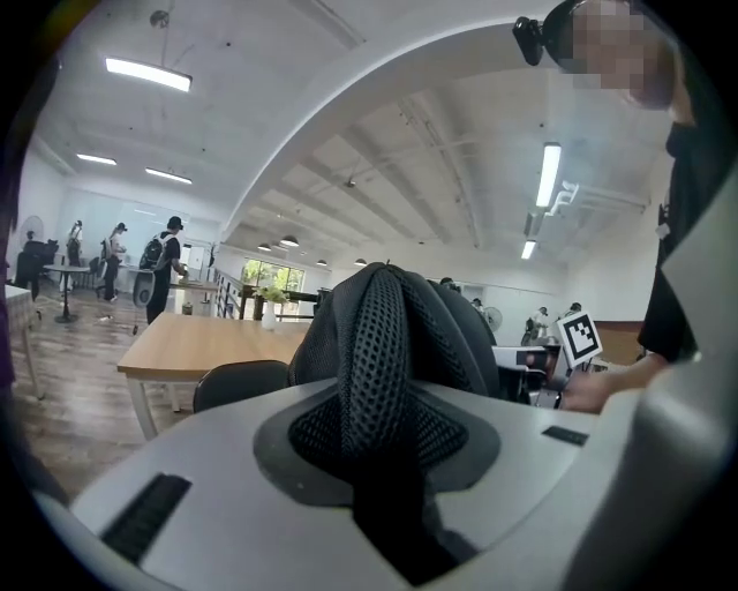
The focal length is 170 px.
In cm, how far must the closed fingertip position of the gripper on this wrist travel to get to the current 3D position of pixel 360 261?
694.3

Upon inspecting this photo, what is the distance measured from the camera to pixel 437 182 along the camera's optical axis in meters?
3.235

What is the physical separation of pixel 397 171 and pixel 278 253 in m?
6.065

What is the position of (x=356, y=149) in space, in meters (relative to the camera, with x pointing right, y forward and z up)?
(-0.236, 2.484, 2.459)

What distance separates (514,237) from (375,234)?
16.780ft

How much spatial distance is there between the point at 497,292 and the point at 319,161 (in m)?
6.179

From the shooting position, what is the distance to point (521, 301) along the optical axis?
441.4 cm

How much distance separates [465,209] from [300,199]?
4495 mm

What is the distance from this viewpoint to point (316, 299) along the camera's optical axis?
1.703m

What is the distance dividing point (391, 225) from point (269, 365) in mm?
5932

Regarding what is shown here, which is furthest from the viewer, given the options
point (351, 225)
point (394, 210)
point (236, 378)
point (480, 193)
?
point (351, 225)

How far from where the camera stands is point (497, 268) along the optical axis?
194.31 inches

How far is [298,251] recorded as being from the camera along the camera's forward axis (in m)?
7.108

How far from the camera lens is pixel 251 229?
244.70 inches

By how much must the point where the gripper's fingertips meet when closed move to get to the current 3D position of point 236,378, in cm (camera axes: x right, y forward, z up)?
(-47.2, 37.2, -24.3)

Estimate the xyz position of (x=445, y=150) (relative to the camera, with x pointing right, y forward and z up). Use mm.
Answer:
(1125, 2064, 2138)

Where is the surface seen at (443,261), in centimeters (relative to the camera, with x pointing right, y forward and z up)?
(266.2, 605.4, 115.5)

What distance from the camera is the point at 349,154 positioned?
291.5 cm

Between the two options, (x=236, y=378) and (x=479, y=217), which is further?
(x=479, y=217)

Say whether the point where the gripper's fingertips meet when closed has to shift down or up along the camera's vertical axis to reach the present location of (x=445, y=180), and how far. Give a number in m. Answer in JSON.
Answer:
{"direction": "up", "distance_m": 2.068}

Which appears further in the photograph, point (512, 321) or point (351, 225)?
point (351, 225)

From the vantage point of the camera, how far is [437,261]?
6183mm

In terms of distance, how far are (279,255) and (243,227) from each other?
191.5 centimetres

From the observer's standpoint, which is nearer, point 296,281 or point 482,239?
point 482,239

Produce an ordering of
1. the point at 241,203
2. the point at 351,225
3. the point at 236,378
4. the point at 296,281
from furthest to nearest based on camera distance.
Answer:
the point at 296,281, the point at 351,225, the point at 241,203, the point at 236,378

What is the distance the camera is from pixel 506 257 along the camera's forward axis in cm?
476.7

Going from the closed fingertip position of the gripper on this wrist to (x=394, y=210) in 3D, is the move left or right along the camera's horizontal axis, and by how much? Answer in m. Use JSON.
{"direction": "right", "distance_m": 0.741}
